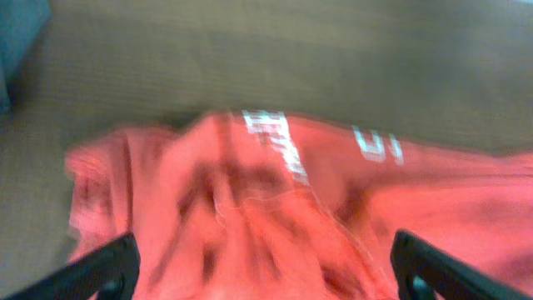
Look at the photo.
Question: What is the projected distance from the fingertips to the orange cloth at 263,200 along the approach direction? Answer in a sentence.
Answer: The approach-axis offset between the TCP and the orange cloth at 263,200 is 10.4cm.

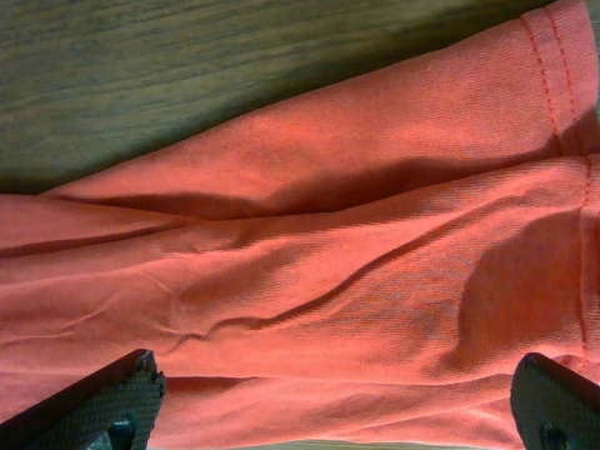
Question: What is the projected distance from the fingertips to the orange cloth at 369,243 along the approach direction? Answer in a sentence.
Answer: The approach-axis offset between the TCP and the orange cloth at 369,243 is 5.6cm.

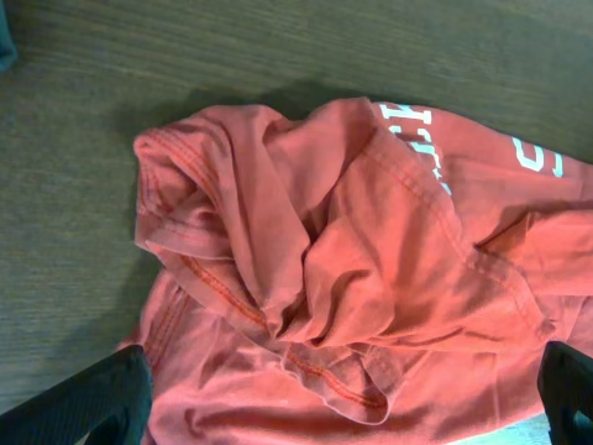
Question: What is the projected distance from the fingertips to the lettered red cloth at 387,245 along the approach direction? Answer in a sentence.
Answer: The approach-axis offset between the TCP and the lettered red cloth at 387,245 is 13.4cm.

